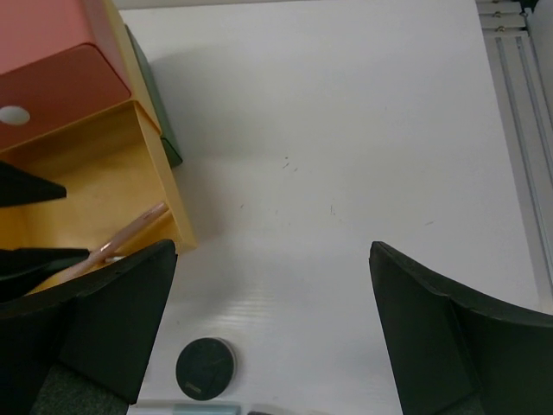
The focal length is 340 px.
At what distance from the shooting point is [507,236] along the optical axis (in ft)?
1.34

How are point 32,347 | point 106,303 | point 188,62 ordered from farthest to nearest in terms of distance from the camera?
point 188,62 > point 106,303 > point 32,347

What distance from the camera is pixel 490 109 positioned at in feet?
1.52

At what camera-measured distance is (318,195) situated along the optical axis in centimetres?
44.0

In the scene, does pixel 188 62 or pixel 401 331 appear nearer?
pixel 401 331

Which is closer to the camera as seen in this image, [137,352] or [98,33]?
[137,352]

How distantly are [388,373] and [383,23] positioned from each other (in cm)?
49.3

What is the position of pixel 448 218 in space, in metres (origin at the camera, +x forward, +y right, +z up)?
(0.420, 0.204, -0.017)

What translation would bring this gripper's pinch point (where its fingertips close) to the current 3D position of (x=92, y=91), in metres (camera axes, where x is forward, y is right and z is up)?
(0.152, -0.166, 0.121)

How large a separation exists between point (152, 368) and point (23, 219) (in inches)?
8.74

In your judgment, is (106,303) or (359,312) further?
(359,312)

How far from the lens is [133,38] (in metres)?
0.47

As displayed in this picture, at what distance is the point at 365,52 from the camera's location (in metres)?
0.51

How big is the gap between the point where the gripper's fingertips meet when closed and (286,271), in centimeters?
27.1

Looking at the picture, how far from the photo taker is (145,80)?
1.430 feet

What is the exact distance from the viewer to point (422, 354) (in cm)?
9.3

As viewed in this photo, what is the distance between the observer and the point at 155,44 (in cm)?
54.0

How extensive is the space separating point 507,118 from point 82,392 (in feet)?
1.83

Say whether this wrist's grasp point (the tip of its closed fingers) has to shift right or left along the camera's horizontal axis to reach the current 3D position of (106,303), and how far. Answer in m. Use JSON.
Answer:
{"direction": "left", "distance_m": 0.043}

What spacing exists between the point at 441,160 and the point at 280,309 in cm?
28.3

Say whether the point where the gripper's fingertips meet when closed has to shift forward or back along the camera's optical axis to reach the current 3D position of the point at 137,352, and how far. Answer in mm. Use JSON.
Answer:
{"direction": "back", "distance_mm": 37}

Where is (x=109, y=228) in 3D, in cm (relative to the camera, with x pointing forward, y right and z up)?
(37.1, -19.3, -2.6)

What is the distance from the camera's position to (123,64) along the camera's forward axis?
1.087 ft

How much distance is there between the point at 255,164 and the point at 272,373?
0.26 meters

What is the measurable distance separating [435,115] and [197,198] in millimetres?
345

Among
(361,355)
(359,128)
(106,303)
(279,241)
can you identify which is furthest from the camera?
(359,128)

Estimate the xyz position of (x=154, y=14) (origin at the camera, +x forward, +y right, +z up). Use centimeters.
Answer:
(56.2, -21.8, 31.9)
